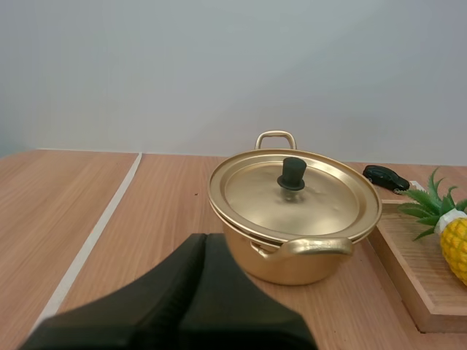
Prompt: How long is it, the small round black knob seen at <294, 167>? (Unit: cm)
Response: approx. 3.2cm

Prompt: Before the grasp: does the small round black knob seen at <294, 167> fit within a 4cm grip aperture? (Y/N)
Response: Y

